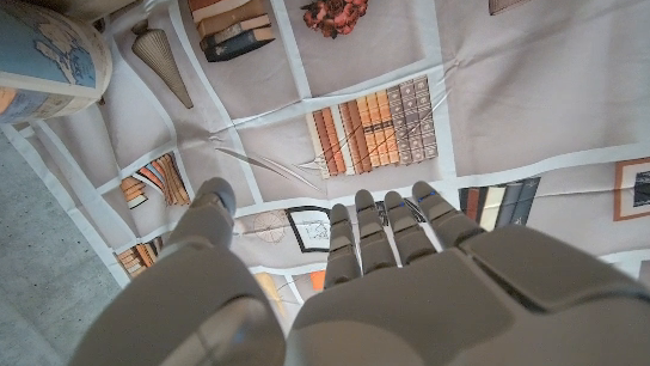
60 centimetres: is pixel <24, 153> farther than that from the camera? yes
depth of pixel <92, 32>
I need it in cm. 41.8
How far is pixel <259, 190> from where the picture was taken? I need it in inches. 20.7
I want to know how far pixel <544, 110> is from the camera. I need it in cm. 31.4
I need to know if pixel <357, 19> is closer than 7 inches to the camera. no
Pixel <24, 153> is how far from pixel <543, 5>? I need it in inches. 45.7
